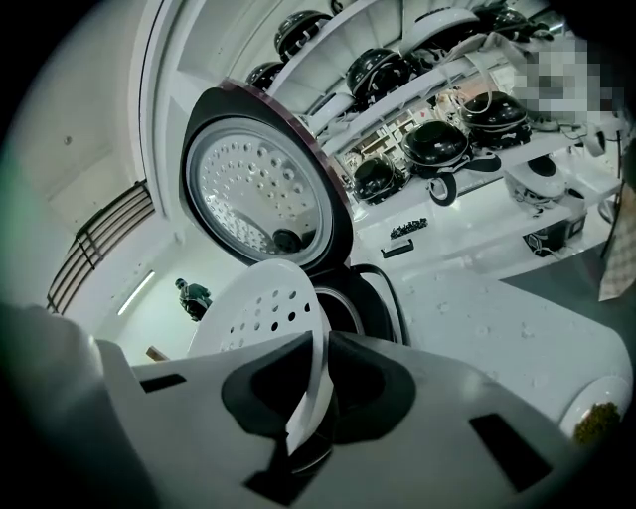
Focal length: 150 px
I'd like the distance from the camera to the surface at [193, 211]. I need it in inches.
The depth is 8.5 in.

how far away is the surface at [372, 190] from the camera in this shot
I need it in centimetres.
Looks like 81.2 cm.

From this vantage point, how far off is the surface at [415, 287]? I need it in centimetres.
Somewhere near 33.6 cm.

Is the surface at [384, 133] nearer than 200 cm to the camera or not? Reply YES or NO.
NO.

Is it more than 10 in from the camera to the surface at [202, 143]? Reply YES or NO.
NO.

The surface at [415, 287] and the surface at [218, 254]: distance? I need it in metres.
Around 4.567 m.

